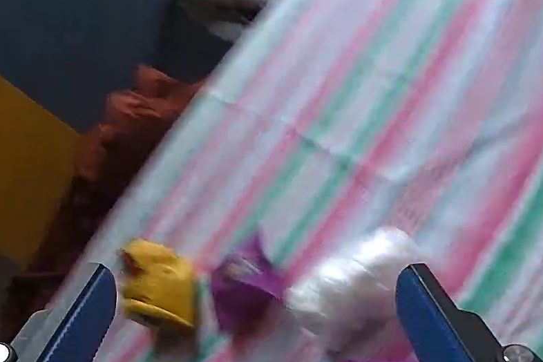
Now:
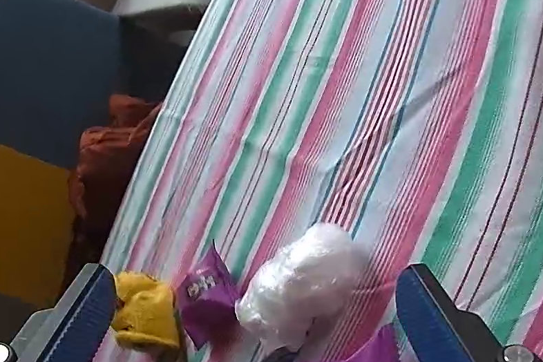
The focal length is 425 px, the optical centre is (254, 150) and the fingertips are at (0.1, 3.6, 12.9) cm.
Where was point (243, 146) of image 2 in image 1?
[302, 143]
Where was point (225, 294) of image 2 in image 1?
[269, 281]
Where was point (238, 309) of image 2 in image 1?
[290, 297]
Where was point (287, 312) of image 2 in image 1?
[349, 308]
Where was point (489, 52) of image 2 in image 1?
out of view
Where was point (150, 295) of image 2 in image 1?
[172, 269]
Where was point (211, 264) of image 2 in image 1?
[255, 250]
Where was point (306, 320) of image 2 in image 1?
[363, 319]
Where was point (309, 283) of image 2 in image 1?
[378, 281]
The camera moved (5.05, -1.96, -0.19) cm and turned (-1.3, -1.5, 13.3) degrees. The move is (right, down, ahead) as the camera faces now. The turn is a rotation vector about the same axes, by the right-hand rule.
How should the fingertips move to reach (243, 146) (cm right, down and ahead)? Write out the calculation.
In image 1: (302, 143)
Lens distortion: small
Without the rotation = (302, 143) rotated by (1.3, 1.5, -13.3) degrees = (309, 121)
Shift in x = 309 − 243 = 66 px
Pixels from centre = 309 − 254 = 55 px
Depth = (focal length × move right − pixels from centre × move ahead) ÷ shift = (425 × 5.05 − 55 × (-0.19)) ÷ 66 = (2146.25 − (-10.45)) ÷ 66 = 2156.7 ÷ 66 = 32.7 cm
Right of the camera = (x − centre x) × depth ÷ focal length = (243 − 254) × 32.7 ÷ 425 = -0.8 cm
Down from the camera = (y − centre y) × depth ÷ focal length = (146 − 150) × 32.7 ÷ 425 = -0.3 cm
From the fingertips = (right, down, depth) − fingertips = (-0.8, -0.3, 32.7) − (0.1, 3.6, 12.9) = (-0.9, -3.9, 19.8) cm
Between the fingers? no
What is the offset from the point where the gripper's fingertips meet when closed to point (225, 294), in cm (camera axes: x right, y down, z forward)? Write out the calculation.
In image 1: (269, 281)
Lens distortion: small
Without the rotation = (269, 281) rotated by (1.3, 1.5, -13.3) degrees = (308, 263)
Shift in x = 308 − 225 = 83 px
Pixels from centre = 308 − 254 = 54 px
Depth = (focal length × move right − pixels from centre × move ahead) ÷ shift = (425 × 5.05 − 54 × (-0.19)) ÷ 83 = (2146.25 − (-10.26)) ÷ 83 = 2156.51 ÷ 83 = 26.0 cm
Right of the camera ≈ -1.8 cm
Down from the camera ≈ 9.2 cm
From the fingertips = (right, down, depth) − fingertips = (-1.8, 9.2, 26.0) − (0.1, 3.6, 12.9) = (-1.9, 5.6, 13.1) cm
Between the fingers? no
